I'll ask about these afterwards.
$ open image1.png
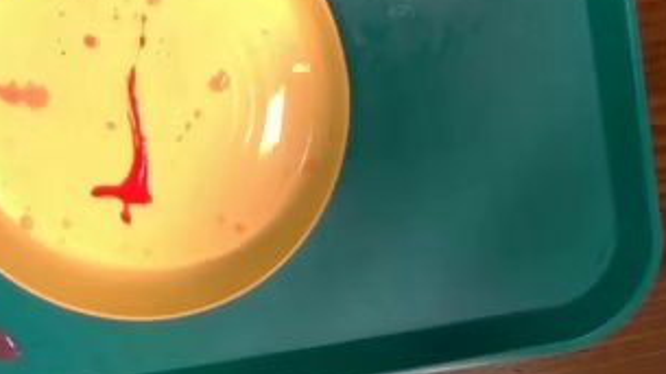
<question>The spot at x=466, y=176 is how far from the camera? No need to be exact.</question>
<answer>Around 301 mm</answer>
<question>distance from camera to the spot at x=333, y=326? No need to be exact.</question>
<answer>Around 322 mm</answer>
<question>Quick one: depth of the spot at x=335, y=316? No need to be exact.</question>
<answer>Around 320 mm</answer>
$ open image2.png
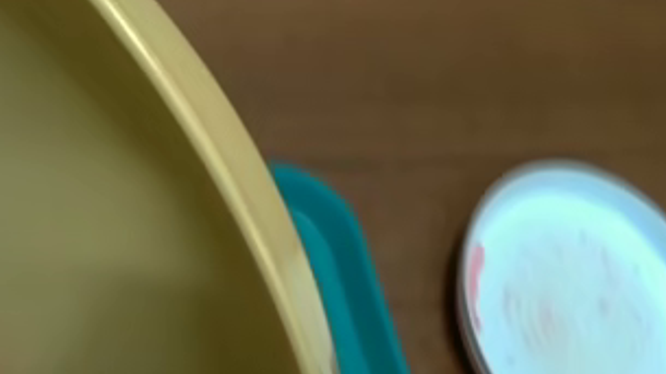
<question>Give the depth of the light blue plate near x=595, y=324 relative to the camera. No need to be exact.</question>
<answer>Around 411 mm</answer>
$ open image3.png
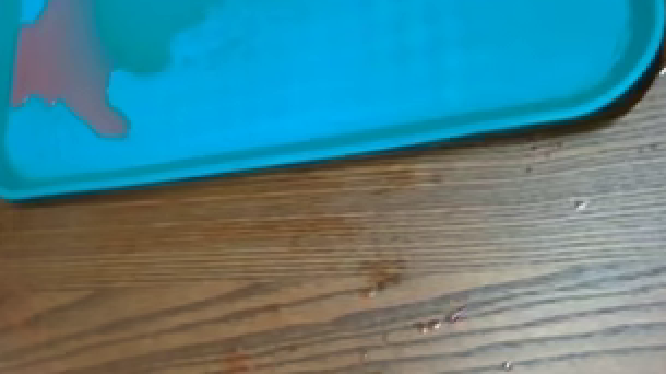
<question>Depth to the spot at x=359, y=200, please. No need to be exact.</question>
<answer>Around 355 mm</answer>
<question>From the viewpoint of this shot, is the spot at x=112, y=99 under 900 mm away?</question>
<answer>Yes</answer>
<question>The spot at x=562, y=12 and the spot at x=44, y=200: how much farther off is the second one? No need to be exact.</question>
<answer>Around 108 mm</answer>
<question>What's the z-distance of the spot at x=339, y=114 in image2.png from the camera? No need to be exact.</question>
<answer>Around 428 mm</answer>
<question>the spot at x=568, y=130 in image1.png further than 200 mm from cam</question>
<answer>Yes</answer>
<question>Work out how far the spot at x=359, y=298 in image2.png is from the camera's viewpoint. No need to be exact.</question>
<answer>Around 365 mm</answer>
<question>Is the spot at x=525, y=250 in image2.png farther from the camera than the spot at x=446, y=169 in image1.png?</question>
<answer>Yes</answer>
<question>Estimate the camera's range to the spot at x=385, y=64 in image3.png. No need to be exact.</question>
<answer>Around 363 mm</answer>
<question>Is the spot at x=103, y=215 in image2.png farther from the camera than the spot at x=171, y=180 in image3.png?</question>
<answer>No</answer>
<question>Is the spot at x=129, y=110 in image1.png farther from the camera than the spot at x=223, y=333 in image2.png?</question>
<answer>Yes</answer>
